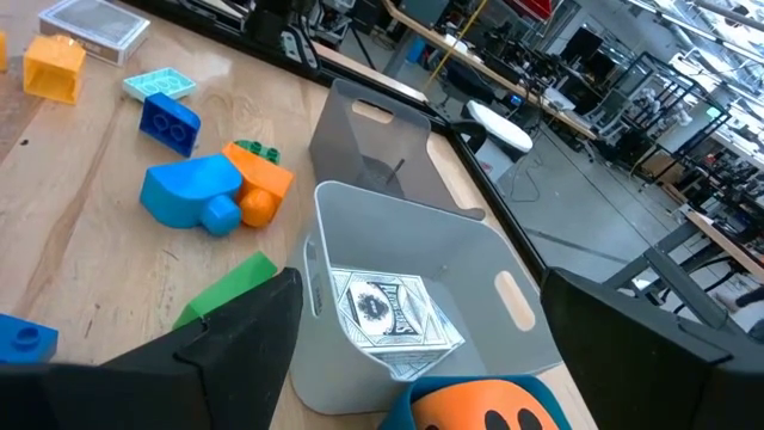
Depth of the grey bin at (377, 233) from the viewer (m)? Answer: 0.325 meters
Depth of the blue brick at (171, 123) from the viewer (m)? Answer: 0.323 meters
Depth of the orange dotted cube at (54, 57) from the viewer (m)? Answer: 0.293 meters
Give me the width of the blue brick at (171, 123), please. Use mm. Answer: 49 millimeters
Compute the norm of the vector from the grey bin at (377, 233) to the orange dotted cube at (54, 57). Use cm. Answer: 28.3 centimeters
